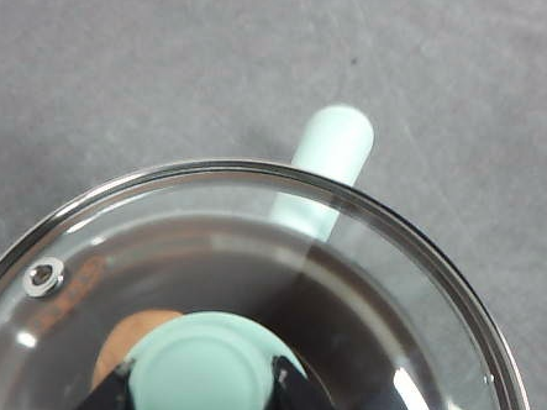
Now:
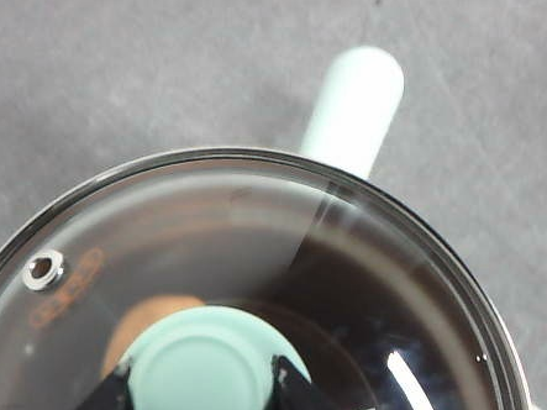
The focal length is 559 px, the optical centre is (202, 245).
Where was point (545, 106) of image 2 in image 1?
[500, 160]
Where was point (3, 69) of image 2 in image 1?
[7, 105]
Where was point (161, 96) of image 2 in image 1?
[154, 136]
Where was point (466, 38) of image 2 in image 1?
[431, 97]
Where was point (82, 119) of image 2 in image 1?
[79, 153]
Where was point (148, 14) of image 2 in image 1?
[145, 61]
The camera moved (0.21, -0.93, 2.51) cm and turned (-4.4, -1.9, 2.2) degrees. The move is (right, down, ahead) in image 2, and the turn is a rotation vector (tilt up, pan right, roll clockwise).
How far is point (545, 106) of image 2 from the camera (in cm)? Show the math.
Match in image 1: (500, 160)
Lens distortion: small
Without the rotation = (500, 160) rotated by (4.4, 1.9, -2.2) degrees = (525, 101)
Shift in x = 525 - 545 = -20 px
Pixels from centre = 525 - 202 = 323 px
Depth = (focal length * move right - pixels from centre * move ahead) / shift = (559 * 0.21 - 323 * 2.51) / (-20) = (117.39 - 810.73) / (-20) = -693.34 / (-20) = 34.7 cm
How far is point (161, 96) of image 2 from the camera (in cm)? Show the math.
Match in image 1: (154, 136)
Lens distortion: small
Without the rotation = (154, 136) rotated by (4.4, 1.9, -2.2) degrees = (167, 93)
Shift in x = 167 - 161 = 6 px, too small to triangulate
Depth by eye ≈ 37.8 cm
